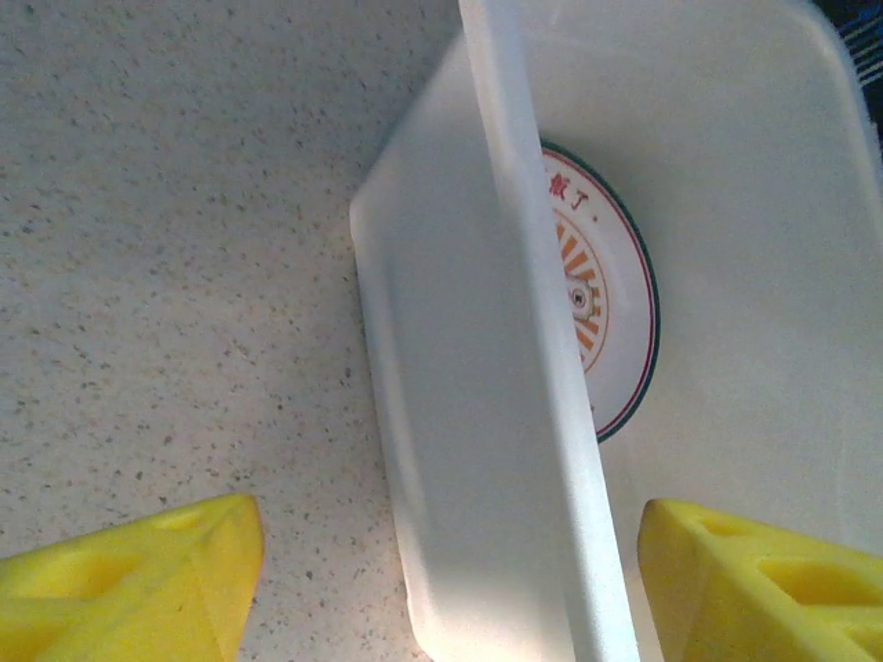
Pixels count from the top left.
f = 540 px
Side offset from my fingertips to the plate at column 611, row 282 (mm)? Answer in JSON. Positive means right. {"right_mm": 102}
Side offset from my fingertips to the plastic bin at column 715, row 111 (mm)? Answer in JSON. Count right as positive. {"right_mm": 147}
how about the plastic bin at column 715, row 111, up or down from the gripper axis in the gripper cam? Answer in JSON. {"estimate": "up"}
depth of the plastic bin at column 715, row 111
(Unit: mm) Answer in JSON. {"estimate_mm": 298}
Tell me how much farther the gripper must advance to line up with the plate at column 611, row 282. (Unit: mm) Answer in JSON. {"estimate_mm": 252}
